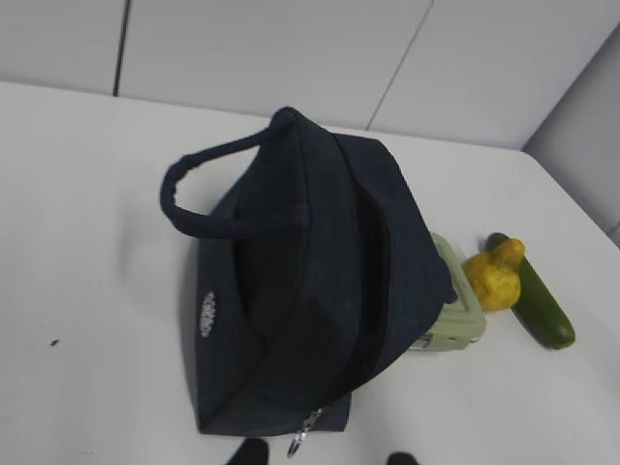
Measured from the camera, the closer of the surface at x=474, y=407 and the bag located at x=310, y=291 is the bag located at x=310, y=291.
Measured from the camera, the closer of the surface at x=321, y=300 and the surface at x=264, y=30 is the surface at x=321, y=300.
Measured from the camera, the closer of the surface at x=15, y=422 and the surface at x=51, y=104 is the surface at x=15, y=422.
